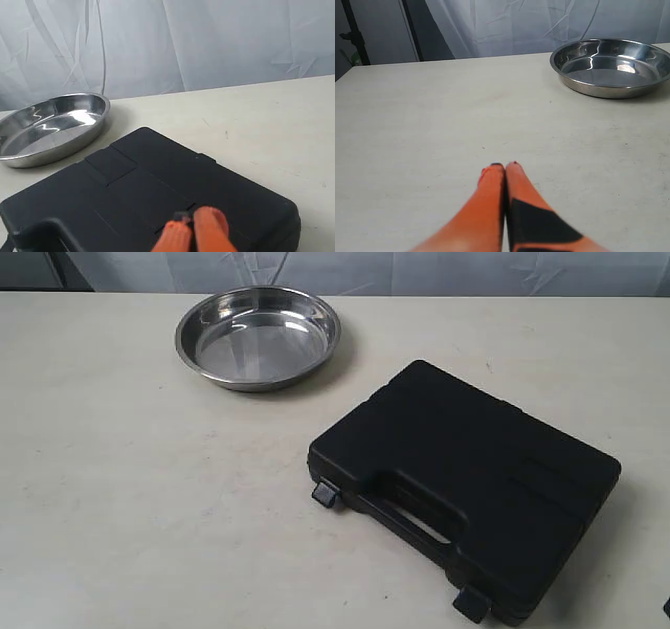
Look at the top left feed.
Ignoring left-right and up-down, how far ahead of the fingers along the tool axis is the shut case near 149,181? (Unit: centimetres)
Close to 20.9 cm.

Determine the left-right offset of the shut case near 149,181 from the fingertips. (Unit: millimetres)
Close to 45 mm left.

